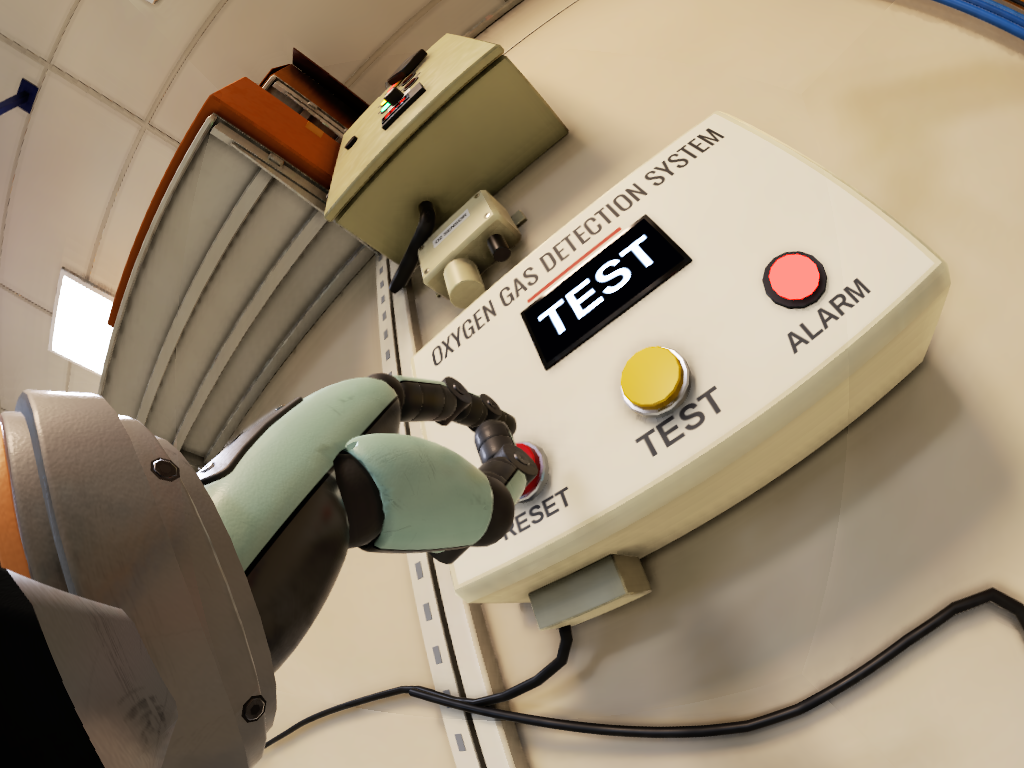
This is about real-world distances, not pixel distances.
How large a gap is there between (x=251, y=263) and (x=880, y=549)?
0.930m

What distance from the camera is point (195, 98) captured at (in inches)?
39.58

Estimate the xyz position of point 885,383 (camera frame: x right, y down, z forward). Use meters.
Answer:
(0.204, 0.000, 0.172)

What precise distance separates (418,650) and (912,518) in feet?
1.315

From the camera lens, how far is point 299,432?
72 millimetres

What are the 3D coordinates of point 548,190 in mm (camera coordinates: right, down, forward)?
(44, -235, 483)

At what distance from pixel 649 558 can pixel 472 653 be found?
0.506 ft

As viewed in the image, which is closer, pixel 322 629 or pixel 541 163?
pixel 322 629

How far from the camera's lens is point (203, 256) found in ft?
2.086

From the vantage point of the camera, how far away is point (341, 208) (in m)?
0.500

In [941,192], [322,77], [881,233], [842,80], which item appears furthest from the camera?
[322,77]

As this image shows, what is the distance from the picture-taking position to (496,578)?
0.210 meters

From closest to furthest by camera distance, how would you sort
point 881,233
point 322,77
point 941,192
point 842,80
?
point 881,233 < point 941,192 < point 842,80 < point 322,77

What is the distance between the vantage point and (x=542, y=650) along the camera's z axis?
272mm

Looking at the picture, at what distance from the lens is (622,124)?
0.448 meters

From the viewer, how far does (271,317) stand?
0.789 metres

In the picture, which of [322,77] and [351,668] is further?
[322,77]

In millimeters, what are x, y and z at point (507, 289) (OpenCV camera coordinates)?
(-3, -65, 290)

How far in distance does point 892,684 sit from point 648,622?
16.5cm

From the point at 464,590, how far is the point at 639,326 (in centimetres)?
17.0

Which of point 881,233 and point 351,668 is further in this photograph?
point 351,668

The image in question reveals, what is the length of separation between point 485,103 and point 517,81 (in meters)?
0.049

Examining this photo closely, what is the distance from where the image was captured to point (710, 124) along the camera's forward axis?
0.229 metres
